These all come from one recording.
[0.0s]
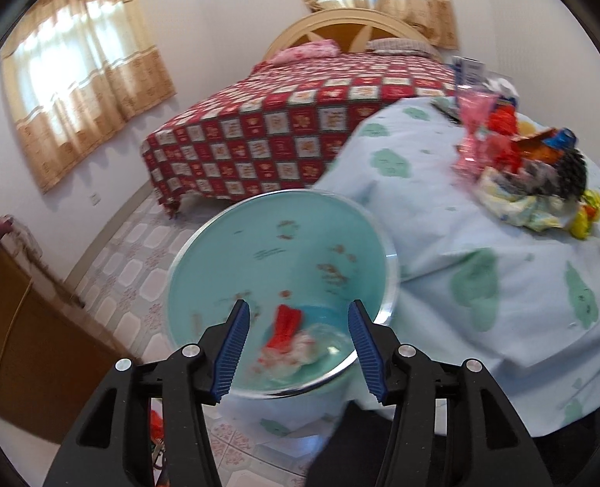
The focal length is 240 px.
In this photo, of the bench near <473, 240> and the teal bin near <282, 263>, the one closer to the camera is the bench.
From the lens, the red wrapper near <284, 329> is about 38 centimetres away.
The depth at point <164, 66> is 154 centimetres.
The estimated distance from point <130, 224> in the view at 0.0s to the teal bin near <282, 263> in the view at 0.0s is 184 centimetres.
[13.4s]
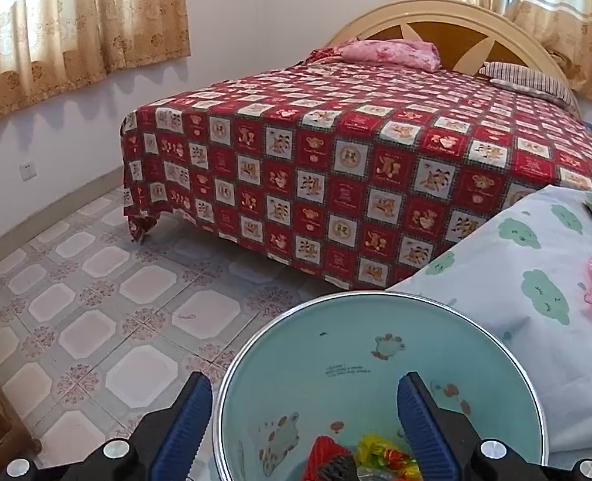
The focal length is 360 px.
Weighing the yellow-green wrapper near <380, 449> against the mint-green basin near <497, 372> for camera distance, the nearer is the mint-green basin.
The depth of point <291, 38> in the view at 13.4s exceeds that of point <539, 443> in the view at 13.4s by 257 centimetres.
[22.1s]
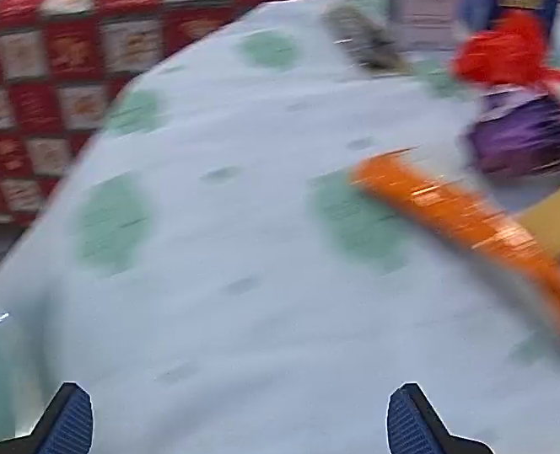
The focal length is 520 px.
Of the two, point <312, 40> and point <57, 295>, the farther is point <312, 40>.
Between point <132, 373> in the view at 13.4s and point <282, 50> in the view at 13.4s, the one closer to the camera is point <132, 373> in the view at 13.4s.
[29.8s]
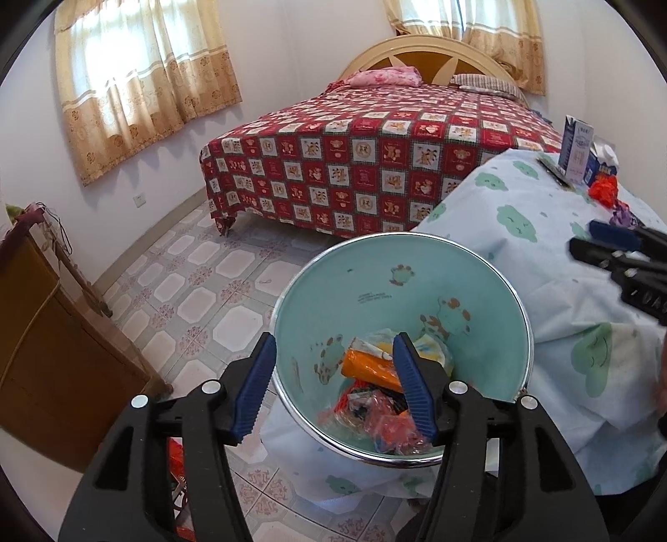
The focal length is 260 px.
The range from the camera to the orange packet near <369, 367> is 28 centimetres.
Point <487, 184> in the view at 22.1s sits 28 centimetres from the camera.
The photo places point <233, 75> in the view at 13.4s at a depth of 262 centimetres.
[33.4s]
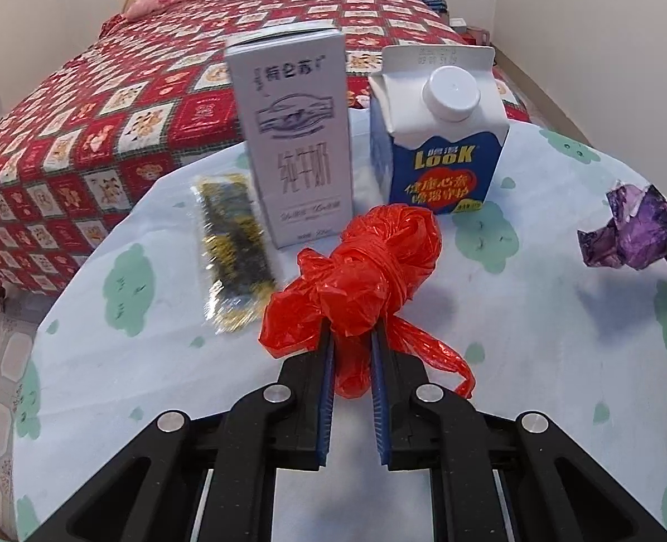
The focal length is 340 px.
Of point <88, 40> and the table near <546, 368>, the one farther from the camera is point <88, 40>.
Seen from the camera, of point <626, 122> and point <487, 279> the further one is point <626, 122>.
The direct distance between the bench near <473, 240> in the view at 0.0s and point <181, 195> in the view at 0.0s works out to 147 centimetres.
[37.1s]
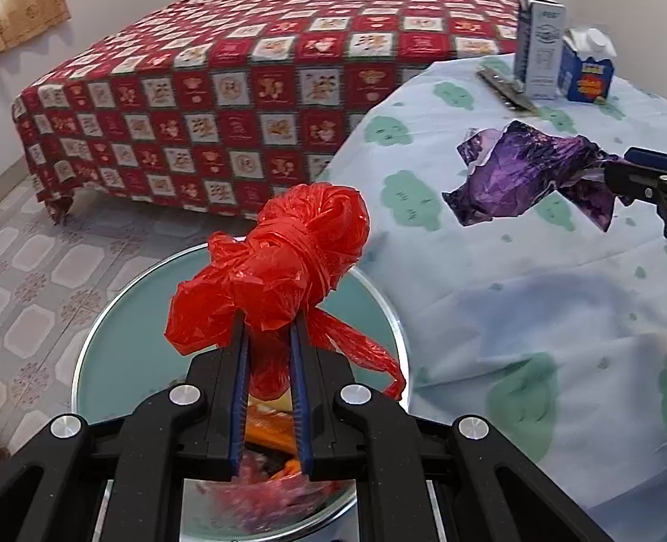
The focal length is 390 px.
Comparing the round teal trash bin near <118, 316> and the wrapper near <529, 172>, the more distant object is the round teal trash bin.
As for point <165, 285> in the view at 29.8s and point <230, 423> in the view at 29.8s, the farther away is point <165, 285> in the view at 29.8s.
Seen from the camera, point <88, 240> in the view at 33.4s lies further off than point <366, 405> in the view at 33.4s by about 39 centimetres.
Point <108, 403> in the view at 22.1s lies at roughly 18 centimetres from the camera.
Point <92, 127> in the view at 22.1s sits 76 centimetres from the camera.
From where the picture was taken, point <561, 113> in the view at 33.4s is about 124 centimetres away.
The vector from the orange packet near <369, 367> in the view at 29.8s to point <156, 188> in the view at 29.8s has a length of 202 centimetres.
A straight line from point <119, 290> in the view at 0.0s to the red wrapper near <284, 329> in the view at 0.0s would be 128 centimetres long.
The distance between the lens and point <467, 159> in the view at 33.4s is 19 centimetres.
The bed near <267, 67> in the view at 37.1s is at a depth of 66 centimetres.
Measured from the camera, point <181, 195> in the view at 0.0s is 131 centimetres away.
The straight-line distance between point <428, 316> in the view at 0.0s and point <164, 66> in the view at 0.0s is 263 centimetres.
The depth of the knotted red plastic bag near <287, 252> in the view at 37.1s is 12 centimetres.
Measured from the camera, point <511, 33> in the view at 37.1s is 60 centimetres away.
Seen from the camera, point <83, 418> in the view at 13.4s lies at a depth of 77 centimetres.
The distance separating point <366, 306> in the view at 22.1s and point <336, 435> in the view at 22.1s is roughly 6 centimetres.
